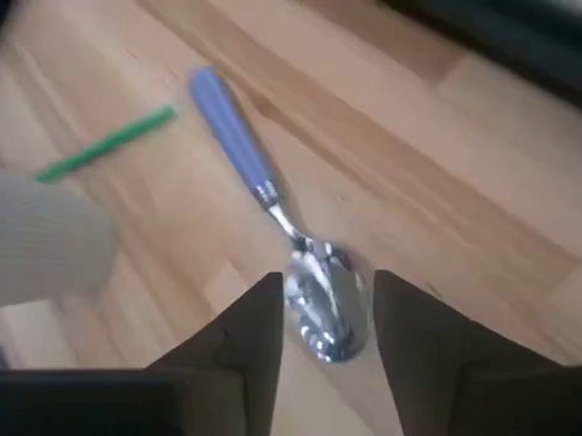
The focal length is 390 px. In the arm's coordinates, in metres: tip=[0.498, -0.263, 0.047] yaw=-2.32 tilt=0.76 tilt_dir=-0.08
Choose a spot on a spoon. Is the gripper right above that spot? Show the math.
Spoon: at (315, 297)
Spot straight below the gripper: (385, 292)
Gap right in the picture: about -0.025 m
Gap up in the picture: about -0.001 m
Picture right, in the arm's axes = (cos(yaw), sin(yaw)) = (cos(-2.32), sin(-2.32)) = (-0.681, -0.732)
Picture up, in the arm's axes = (-sin(yaw), cos(yaw)) = (0.732, -0.681)
Move = gap right * picture right + gap up * picture up = -0.025 * (-0.681, -0.732) + (-0.001) * (0.732, -0.681) = (0.016, 0.019) m
Target = tip + move = (0.498, -0.263) + (0.016, 0.019) = (0.514, -0.244) m
Length of the move = sqrt(0.016^2 + 0.019^2) = 0.025 m
Lined up (within 0.02 m)? 0.025 >= 0.02, so no
